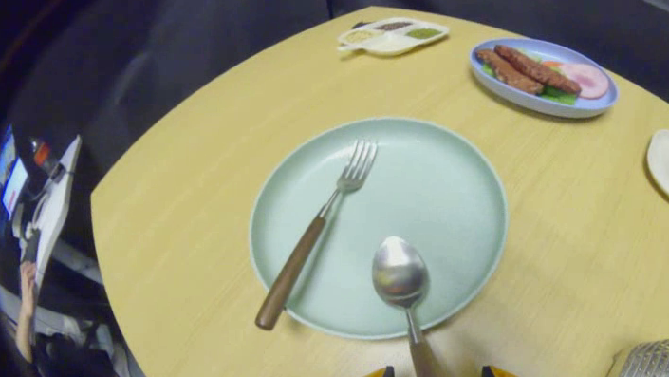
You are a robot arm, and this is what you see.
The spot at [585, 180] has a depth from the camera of 21.2 cm.
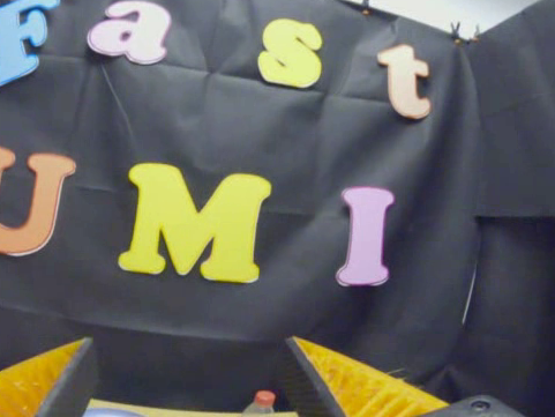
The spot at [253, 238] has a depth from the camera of 90.0 cm.
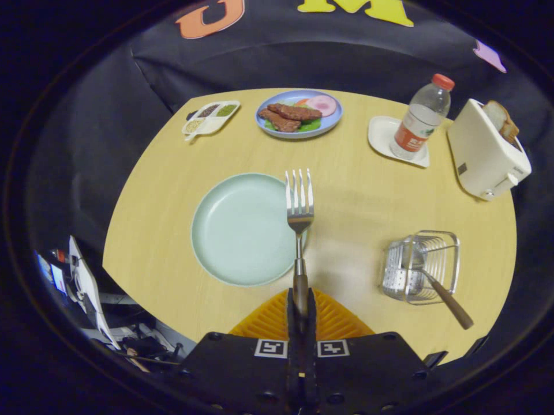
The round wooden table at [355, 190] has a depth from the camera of 29.8 cm.
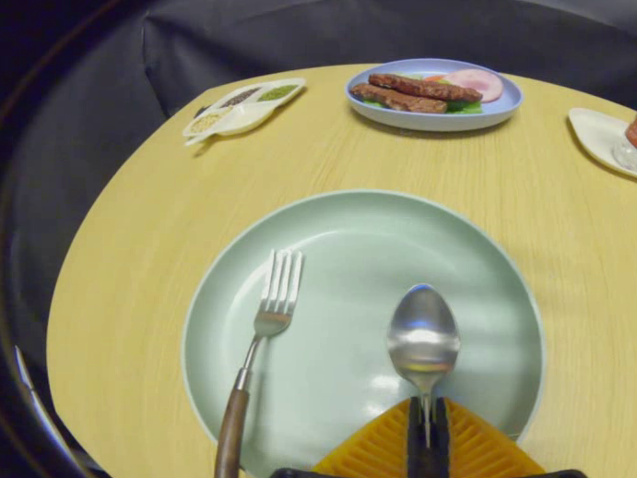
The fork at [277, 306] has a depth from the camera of 17.8 cm.
